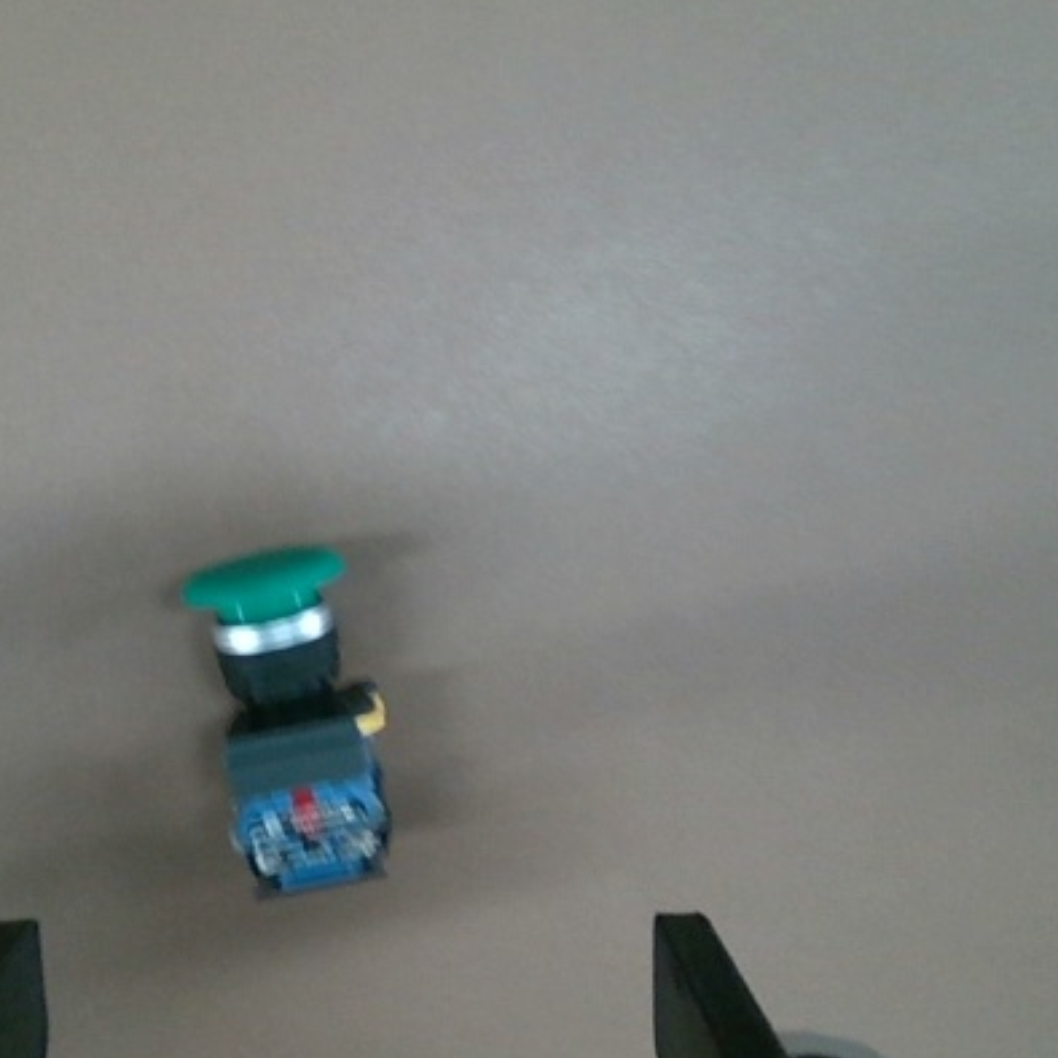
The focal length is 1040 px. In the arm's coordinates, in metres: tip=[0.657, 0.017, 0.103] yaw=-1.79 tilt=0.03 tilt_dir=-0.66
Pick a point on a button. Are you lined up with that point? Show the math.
Button: pixel (283, 712)
Where the gripper would land: (363, 779)
Error right in the image: about -0.020 m
Error up in the image: about 0.015 m
Image right, in the arm's axes = (cos(yaw), sin(yaw)) = (cos(-1.79), sin(-1.79)) = (-0.217, -0.976)
Image up, in the arm's axes = (-sin(yaw), cos(yaw)) = (0.976, -0.217)
Move = error right * image right + error up * image up = -0.020 * (-0.217, -0.976) + 0.015 * (0.976, -0.217) = (0.019, 0.016) m
Target = tip + move = (0.657, 0.017) + (0.019, 0.016) = (0.676, 0.033) m
Length of the move = sqrt(0.019^2 + 0.016^2) = 0.025 m
Lined up (within 0.02 m)? 0.025 >= 0.02, so no
